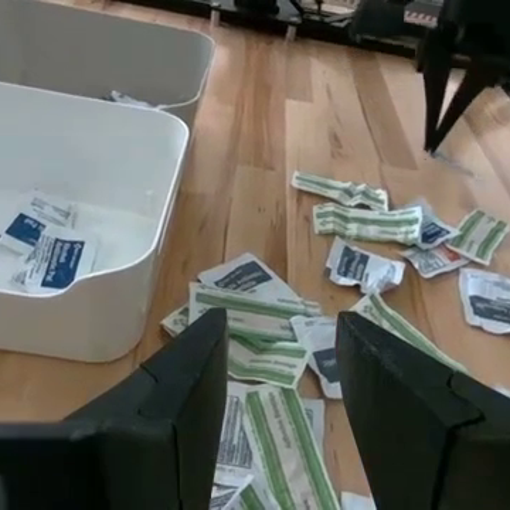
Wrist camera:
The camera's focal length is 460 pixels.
Q1. I'm trying to figure out where the small packet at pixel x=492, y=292 is compared to the tips of the gripper fingers. Can you give me x, y, z in millimeters? The axes follow the camera: x right, y down, z forward.
A1. (167, 5, 221)

Q2. Tell me the x, y, z offset in millimeters from the gripper's fingertips to the dark blue label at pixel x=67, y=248, along camera axes x right, y down, z forward.
A2. (-122, -25, 173)

